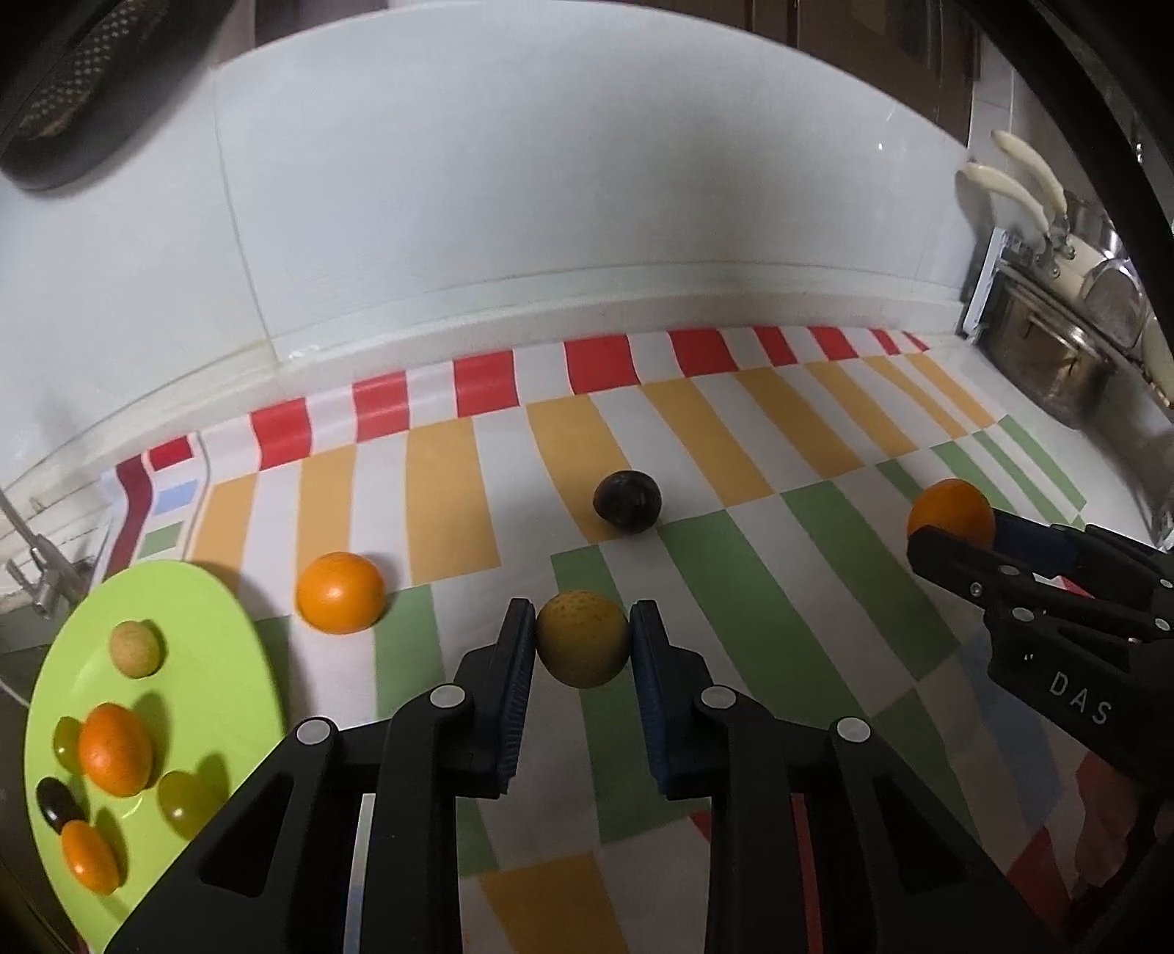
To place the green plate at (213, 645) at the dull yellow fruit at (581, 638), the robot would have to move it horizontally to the right in the image.
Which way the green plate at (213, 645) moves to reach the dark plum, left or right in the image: right.
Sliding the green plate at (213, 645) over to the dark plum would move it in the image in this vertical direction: up.
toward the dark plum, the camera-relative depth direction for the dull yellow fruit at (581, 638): farther
